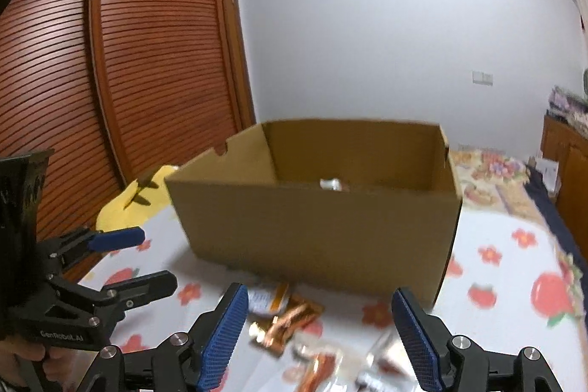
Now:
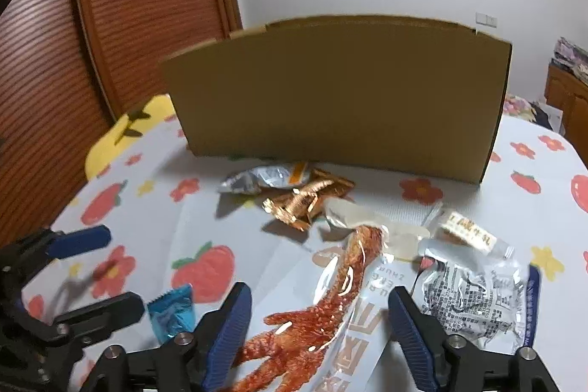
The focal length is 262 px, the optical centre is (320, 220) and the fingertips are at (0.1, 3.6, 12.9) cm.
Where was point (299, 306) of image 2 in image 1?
out of view
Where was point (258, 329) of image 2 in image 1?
out of view
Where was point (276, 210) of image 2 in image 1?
[259, 332]
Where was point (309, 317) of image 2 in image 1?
out of view
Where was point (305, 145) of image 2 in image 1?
[289, 268]
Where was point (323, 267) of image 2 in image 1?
[288, 383]
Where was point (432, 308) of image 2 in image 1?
out of view
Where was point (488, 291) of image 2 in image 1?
out of view
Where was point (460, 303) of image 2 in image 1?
out of view
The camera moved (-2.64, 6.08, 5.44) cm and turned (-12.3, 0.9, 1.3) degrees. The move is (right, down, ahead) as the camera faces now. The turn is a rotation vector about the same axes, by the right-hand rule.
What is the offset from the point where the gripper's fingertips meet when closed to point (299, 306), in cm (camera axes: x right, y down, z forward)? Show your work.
Match in image 1: out of view, so can't triangulate
Depth ≈ 12.4 cm
Right of the camera ≈ -1.0 cm
Down from the camera ≈ 4.3 cm
From the fingertips = (right, down, depth) - fingertips = (-1.0, 4.3, 12.4) - (0.1, 3.6, 12.9) = (-1.1, 0.7, -0.5) cm
If I closed now, would that point be between the fingertips? yes
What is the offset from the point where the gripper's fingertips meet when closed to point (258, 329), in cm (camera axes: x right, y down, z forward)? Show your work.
Match in image 1: out of view, so can't triangulate
Depth ≈ 11.3 cm
Right of the camera ≈ -2.9 cm
Down from the camera ≈ 5.2 cm
From the fingertips = (right, down, depth) - fingertips = (-2.9, 5.2, 11.3) - (0.1, 3.6, 12.9) = (-3.0, 1.6, -1.6) cm
If I closed now, would that point be between the fingertips? maybe
